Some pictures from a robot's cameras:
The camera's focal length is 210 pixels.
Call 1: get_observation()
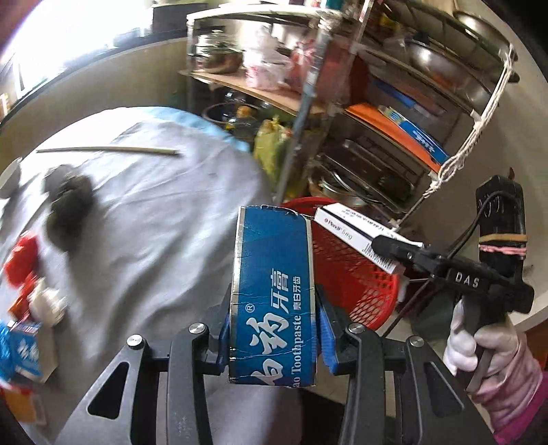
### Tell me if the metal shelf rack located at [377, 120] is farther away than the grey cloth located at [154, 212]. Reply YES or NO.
YES

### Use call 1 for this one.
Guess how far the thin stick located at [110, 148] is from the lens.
27.9 cm

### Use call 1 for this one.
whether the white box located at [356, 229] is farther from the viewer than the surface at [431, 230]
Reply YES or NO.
NO

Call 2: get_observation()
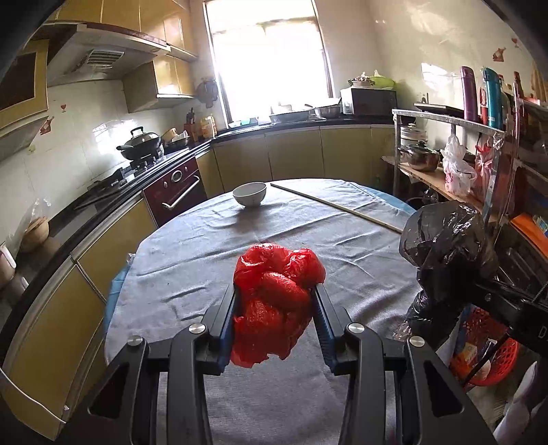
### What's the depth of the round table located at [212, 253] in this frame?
49.8 cm

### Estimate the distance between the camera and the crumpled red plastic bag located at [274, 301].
10.5 cm

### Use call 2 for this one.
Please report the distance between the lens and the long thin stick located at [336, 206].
58.8 cm

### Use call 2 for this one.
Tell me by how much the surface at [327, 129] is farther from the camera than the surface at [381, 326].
115.7 cm

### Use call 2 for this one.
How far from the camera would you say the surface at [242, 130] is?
156.7 cm

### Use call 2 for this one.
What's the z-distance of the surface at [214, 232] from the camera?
58.5 cm

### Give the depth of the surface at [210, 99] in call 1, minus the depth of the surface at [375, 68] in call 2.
-48.1 cm

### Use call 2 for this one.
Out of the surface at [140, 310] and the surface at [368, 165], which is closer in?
The surface at [140, 310]

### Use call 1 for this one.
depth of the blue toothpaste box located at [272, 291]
9.0 cm

